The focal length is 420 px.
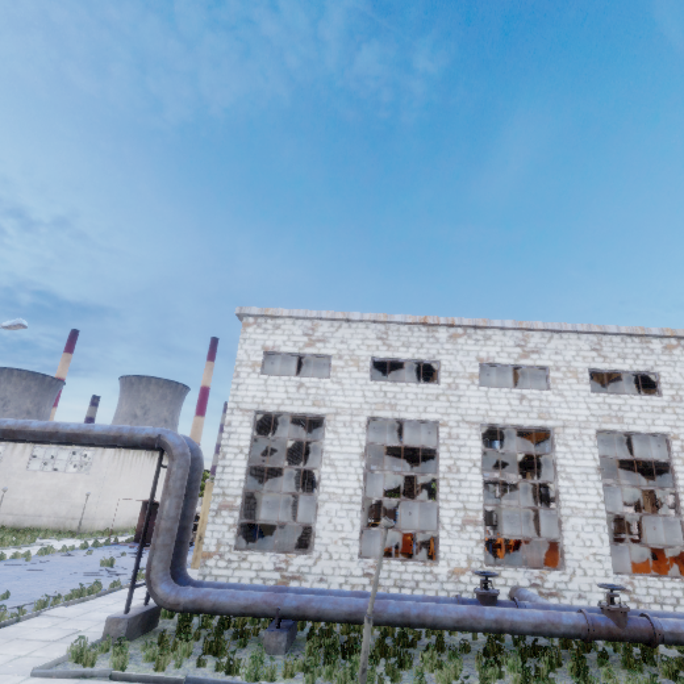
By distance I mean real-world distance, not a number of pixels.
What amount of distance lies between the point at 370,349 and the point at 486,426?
18.6 ft

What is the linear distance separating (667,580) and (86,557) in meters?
28.3

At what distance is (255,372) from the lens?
17.6 metres

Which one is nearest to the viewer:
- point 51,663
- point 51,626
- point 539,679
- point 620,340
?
point 539,679

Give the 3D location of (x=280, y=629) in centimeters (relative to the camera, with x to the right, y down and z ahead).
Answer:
(-150, 726, 1043)

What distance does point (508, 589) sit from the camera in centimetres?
1394

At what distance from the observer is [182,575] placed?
11976 millimetres

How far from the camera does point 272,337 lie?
1819cm

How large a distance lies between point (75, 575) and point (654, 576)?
23392mm

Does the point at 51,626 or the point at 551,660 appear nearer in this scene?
the point at 551,660

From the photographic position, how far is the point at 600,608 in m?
10.1

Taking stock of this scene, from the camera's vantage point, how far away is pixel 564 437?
51.5ft

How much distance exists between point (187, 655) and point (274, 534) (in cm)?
1719

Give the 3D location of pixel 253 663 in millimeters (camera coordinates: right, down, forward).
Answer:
(-1971, 7278, 9369)

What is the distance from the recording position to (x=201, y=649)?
10.1 meters

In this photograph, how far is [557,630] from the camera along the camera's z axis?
9.77 m

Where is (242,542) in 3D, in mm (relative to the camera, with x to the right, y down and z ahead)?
(-4377, 9047, 18873)

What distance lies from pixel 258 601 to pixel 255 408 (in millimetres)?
7668

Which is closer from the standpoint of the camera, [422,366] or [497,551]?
[422,366]

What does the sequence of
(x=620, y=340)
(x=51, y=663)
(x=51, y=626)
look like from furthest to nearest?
(x=620, y=340), (x=51, y=626), (x=51, y=663)

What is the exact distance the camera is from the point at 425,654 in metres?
9.64

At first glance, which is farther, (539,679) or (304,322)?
(304,322)

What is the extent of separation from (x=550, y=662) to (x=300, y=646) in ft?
20.6
